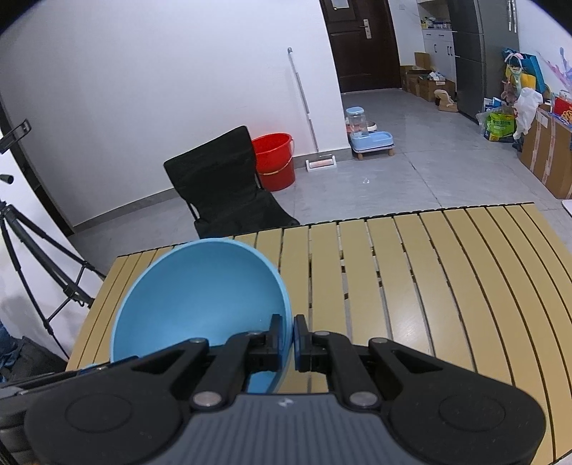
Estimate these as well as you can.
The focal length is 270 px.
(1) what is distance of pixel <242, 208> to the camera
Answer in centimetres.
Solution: 108.2 centimetres, roughly.
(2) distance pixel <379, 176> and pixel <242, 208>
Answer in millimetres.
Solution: The distance is about 923 millimetres.
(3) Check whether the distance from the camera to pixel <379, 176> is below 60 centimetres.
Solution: No.
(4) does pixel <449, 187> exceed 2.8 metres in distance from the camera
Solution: No.
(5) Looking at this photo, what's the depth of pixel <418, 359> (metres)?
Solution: About 0.074 metres.
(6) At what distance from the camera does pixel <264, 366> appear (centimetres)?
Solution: Somewhere near 9.5 centimetres.
